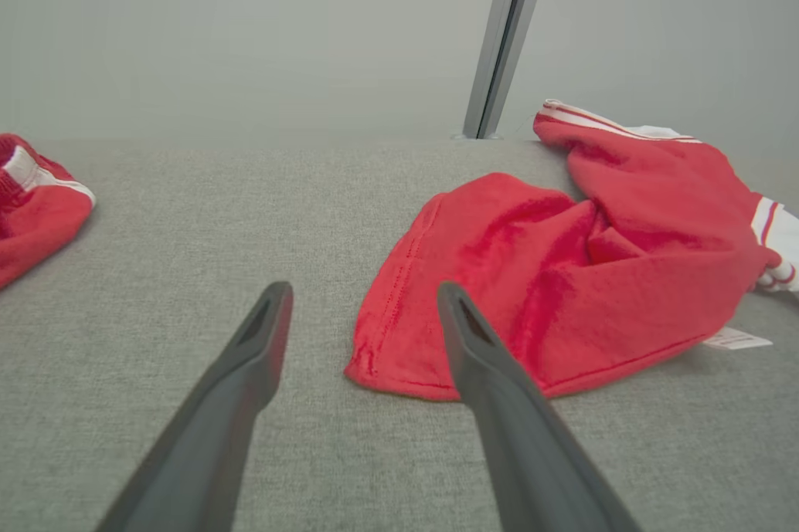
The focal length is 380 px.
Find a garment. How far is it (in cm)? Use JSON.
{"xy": [606, 279], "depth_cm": 18.3}
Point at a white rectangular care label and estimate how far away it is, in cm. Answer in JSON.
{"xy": [729, 340], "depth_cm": 20.1}
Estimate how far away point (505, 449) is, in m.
0.07
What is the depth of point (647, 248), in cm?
20.3
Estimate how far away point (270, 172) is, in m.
0.31
